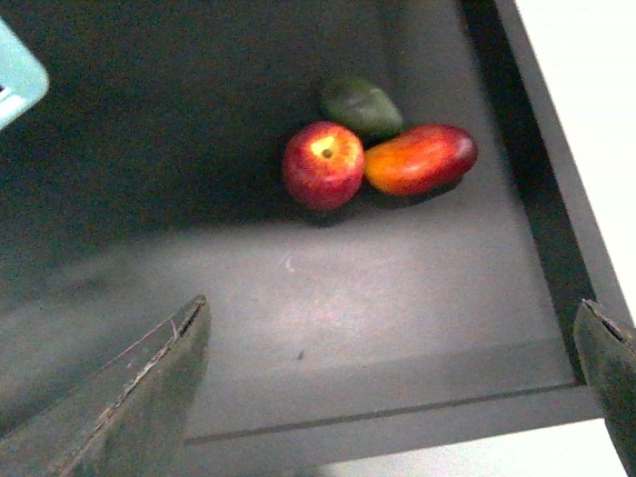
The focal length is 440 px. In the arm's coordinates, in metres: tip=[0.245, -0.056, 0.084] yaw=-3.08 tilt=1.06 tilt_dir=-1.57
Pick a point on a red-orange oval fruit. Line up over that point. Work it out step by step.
Red-orange oval fruit: at (430, 155)
Where the gripper would land: (324, 425)
Error right in the picture ≈ 0.089 m
Error up in the picture ≈ 0.236 m
Picture right, in the arm's axes = (cos(yaw), sin(yaw)) = (cos(-3.08), sin(-3.08)) = (-0.998, -0.062)
Picture up, in the arm's axes = (-sin(yaw), cos(yaw)) = (0.062, -0.998)
Move = error right · picture right + error up · picture up = 0.089 · (-0.998, -0.062) + 0.236 · (0.062, -0.998) = (-0.074, -0.241) m
Target = tip + move = (0.245, -0.056) + (-0.074, -0.241) = (0.171, -0.297) m
Length of the move = √((-0.074)² + (-0.241)²) = 0.252 m
Lined up to begin with (within 0.02 m)? 0.252 ≥ 0.02, so no
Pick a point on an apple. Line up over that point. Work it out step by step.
Apple: at (323, 165)
Where the gripper would land: (324, 425)
Error right in the picture ≈ -0.014 m
Error up in the picture ≈ 0.207 m
Picture right, in the arm's axes = (cos(yaw), sin(yaw)) = (cos(-3.08), sin(-3.08)) = (-0.998, -0.062)
Picture up, in the arm's axes = (-sin(yaw), cos(yaw)) = (0.062, -0.998)
Move = error right · picture right + error up · picture up = -0.014 · (-0.998, -0.062) + 0.207 · (0.062, -0.998) = (0.027, -0.206) m
Target = tip + move = (0.245, -0.056) + (0.027, -0.206) = (0.272, -0.262) m
Length of the move = √(0.027² + (-0.206)²) = 0.208 m
Lined up to begin with (within 0.02 m)? 0.208 ≥ 0.02, so no
